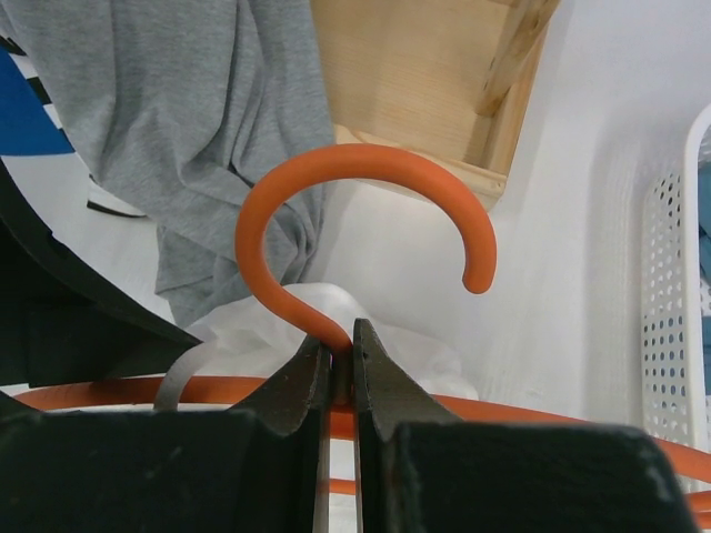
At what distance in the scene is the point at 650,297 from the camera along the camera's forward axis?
1.097 ft

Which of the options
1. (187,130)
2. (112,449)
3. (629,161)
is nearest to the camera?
(112,449)

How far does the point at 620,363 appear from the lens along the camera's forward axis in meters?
0.347

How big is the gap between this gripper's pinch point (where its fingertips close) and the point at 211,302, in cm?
20.5

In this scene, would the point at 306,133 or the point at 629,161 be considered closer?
the point at 306,133

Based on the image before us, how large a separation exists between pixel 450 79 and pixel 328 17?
133mm

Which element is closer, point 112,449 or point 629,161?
point 112,449

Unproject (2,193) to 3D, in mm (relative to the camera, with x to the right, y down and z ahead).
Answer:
(-80, -17, 98)

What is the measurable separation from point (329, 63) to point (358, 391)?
383 millimetres

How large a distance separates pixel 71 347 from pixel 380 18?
0.404 m

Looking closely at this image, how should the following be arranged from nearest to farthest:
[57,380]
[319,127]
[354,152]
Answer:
[354,152] → [57,380] → [319,127]

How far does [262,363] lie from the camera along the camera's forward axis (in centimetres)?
29.4

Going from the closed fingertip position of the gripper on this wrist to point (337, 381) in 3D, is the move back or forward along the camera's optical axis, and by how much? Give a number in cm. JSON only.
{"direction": "back", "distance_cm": 5.6}

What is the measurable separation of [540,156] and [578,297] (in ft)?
0.429

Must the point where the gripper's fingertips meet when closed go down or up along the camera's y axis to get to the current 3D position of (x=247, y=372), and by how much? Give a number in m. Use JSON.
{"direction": "down", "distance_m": 0.049}

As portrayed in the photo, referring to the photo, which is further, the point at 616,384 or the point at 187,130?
the point at 616,384

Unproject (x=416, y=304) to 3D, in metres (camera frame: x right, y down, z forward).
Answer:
(0.049, 0.028, 0.356)

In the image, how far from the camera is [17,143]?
1.224 ft

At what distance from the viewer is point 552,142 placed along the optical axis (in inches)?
15.55

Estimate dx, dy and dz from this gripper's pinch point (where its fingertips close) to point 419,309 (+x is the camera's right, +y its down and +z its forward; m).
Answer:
(0.056, 0.012, 0.206)

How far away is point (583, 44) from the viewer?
1.384ft

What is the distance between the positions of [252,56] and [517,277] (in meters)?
0.264

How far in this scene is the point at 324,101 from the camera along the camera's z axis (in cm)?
32.2

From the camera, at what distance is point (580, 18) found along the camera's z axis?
1.409 feet

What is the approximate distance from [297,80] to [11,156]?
0.271 meters

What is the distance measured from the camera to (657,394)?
0.310 m

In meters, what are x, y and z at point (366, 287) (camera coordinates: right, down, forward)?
(0.009, 0.014, 0.358)
